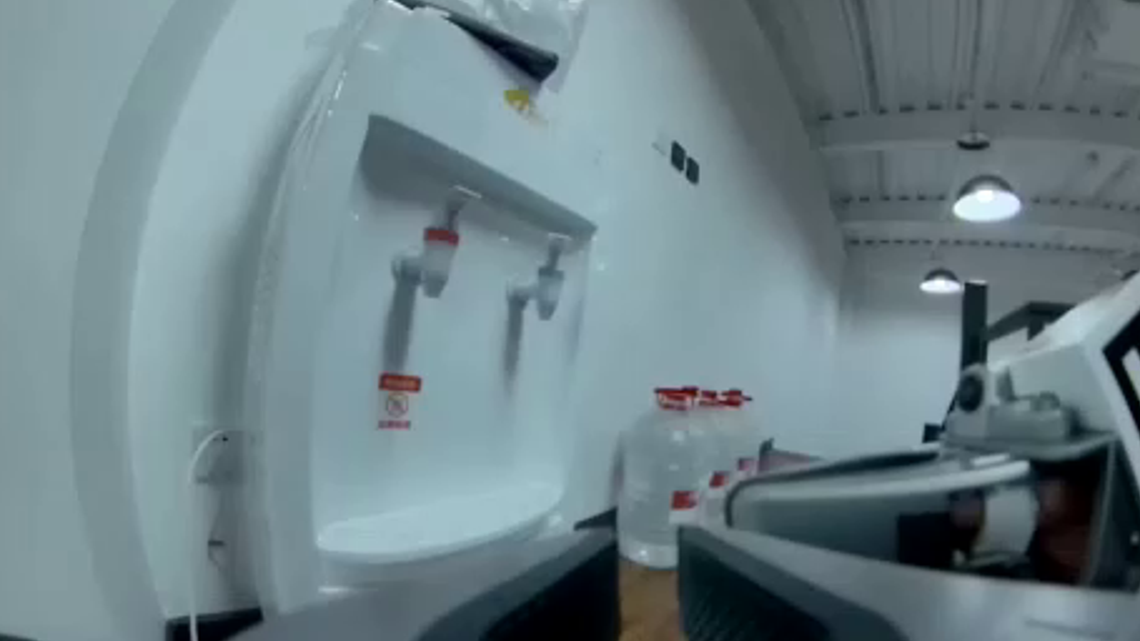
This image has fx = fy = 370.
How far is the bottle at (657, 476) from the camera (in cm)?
101.0
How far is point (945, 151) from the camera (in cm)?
238.1
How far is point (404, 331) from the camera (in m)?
0.261
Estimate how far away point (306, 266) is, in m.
0.179
